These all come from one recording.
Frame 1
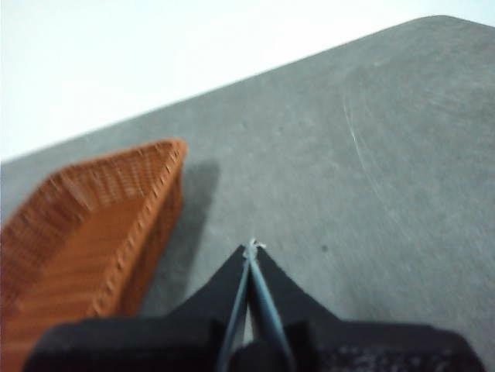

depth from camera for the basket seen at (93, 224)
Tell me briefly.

41.7 cm, roughly.

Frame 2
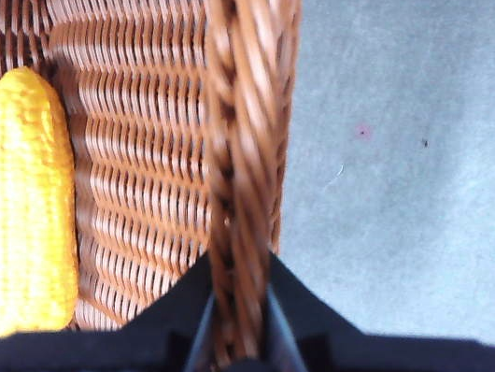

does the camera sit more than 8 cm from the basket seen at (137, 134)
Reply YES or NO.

YES

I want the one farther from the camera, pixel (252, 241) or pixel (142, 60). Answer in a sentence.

I think pixel (142, 60).

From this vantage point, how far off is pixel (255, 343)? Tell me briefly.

About 10.0 cm from the camera.

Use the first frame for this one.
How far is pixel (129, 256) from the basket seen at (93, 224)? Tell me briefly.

About 17.9 cm apart.

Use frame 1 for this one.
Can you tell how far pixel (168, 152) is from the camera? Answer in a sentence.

The depth is 40.0 cm.

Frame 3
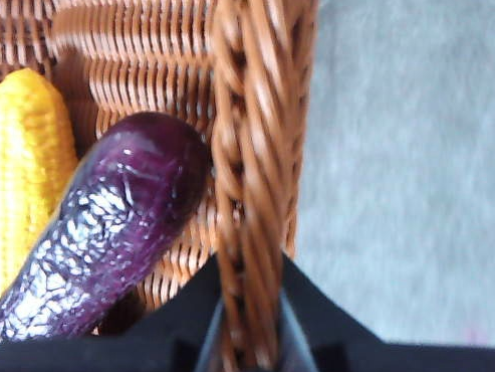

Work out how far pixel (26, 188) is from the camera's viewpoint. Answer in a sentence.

I'd estimate 18.6 cm.

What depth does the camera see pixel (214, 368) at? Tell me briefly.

7.6 cm or so.

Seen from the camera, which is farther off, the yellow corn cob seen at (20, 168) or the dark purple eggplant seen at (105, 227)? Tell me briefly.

Farther: the yellow corn cob

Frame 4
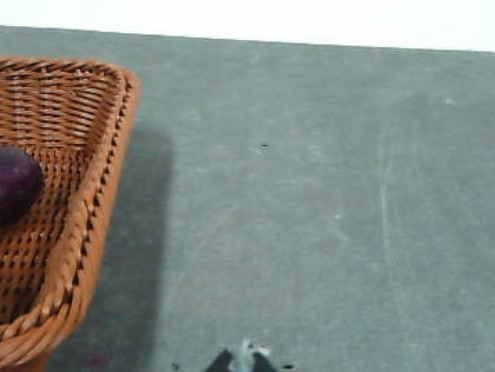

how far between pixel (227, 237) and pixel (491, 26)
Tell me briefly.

Roughly 49.8 cm in a straight line.

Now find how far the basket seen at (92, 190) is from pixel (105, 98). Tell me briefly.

About 14.2 cm.

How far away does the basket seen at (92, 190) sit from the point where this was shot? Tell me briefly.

Approximately 29.5 cm.

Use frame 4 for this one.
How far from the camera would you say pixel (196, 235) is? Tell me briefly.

38.1 cm, roughly.

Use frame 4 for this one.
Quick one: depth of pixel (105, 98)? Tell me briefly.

Approximately 42.1 cm.

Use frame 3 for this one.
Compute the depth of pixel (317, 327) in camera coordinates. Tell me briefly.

Depth: 8.5 cm.

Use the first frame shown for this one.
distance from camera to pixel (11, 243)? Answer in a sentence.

I'd say 34.3 cm.

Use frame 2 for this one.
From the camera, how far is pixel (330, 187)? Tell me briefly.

Maybe 28.4 cm.

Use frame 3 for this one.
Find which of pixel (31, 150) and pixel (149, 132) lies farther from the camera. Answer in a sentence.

Pixel (31, 150) sits farther back.

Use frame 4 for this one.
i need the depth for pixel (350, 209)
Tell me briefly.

About 42.2 cm from the camera.

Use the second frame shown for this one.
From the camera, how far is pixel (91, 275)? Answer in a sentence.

Its depth is about 20.9 cm.

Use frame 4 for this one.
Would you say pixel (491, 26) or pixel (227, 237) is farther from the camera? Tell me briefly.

Pixel (491, 26), I'd say.

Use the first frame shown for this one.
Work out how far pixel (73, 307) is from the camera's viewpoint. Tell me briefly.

Approximately 31.7 cm.

